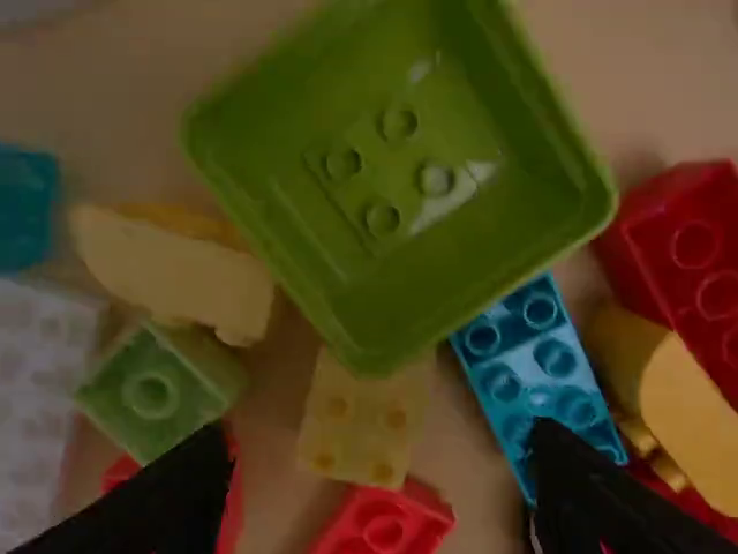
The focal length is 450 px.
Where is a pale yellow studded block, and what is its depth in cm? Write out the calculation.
Location: (368, 420)
Endpoints: (307, 397), (421, 421)
Size in pixels = √((421 − 307)² + (421 − 397)²) = 116 px
True size ≈ 3.3 cm
Depth = focal length × true size ÷ size in pixels = 450 × 3.3 ÷ 116 = 12.8 cm
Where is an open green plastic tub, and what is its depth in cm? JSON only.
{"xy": [398, 185], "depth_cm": 10.9}
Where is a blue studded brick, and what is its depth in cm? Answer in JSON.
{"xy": [536, 369], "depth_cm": 12.5}
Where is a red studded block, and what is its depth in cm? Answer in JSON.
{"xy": [388, 519], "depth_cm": 14.2}
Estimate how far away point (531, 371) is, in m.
0.125
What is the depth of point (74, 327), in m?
0.134
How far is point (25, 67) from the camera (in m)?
0.125
